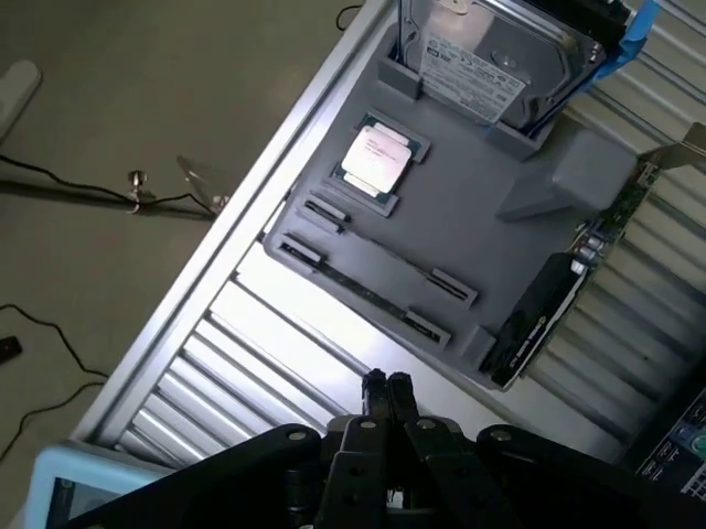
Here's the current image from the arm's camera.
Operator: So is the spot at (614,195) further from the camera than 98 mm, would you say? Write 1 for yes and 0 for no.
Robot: 1
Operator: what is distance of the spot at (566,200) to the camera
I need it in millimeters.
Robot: 203
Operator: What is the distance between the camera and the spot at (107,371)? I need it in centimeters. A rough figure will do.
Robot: 123
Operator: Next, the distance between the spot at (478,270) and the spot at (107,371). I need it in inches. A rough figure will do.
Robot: 49
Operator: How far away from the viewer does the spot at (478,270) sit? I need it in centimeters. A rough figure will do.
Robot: 32
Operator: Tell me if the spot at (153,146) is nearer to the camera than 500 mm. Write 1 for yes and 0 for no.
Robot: 0
